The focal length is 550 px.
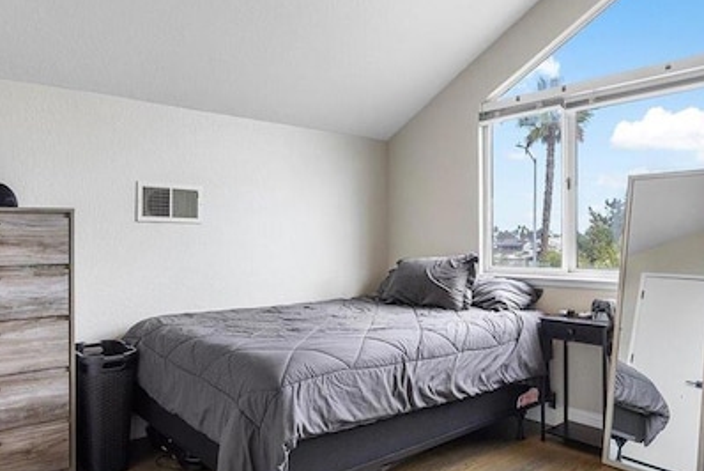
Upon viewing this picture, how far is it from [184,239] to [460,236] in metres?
1.89

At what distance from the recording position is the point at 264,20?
3.05 metres

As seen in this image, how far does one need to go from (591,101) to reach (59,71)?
299 cm

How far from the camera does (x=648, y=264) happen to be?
2.90 metres

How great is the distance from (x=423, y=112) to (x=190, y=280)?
2.15 meters

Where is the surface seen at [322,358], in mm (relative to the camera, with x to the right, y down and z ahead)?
(-113, 484, 2173)

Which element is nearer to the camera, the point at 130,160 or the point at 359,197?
the point at 130,160

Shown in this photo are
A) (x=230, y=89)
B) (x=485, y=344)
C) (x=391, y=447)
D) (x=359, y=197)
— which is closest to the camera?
(x=391, y=447)

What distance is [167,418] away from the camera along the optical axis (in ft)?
8.64

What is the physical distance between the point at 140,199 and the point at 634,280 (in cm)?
279

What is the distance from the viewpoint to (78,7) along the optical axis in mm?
2654

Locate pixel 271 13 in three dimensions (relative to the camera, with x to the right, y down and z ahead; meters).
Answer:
(-0.43, -1.19, 3.01)

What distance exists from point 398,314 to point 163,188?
159 centimetres

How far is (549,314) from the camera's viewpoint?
11.0 feet

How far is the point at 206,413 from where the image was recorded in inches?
89.0

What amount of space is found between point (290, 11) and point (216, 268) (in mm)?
1615

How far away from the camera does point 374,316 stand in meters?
3.13

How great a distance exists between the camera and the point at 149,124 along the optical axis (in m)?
3.33

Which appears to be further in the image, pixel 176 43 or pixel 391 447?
pixel 176 43

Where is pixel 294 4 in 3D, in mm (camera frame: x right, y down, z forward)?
(-304, -1233, 2997)

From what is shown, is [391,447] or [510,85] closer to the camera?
[391,447]

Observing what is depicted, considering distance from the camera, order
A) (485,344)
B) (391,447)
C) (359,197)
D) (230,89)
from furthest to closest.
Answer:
(359,197), (230,89), (485,344), (391,447)

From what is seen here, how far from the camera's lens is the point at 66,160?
9.93 ft
